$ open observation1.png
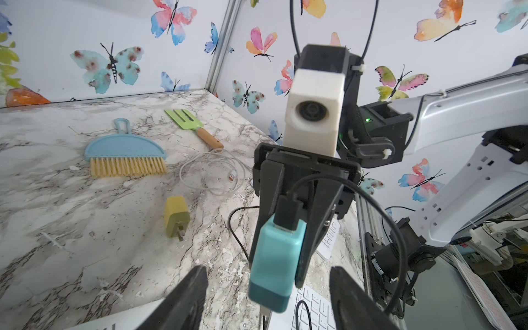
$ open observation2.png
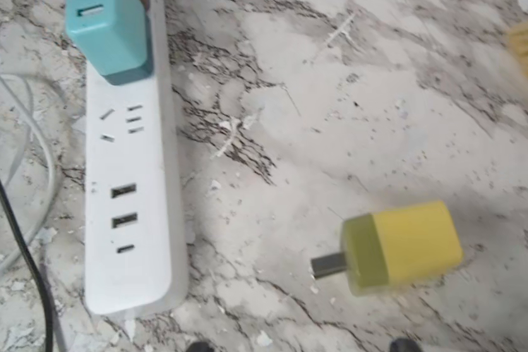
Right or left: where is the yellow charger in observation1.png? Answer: left
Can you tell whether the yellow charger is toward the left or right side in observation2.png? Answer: right
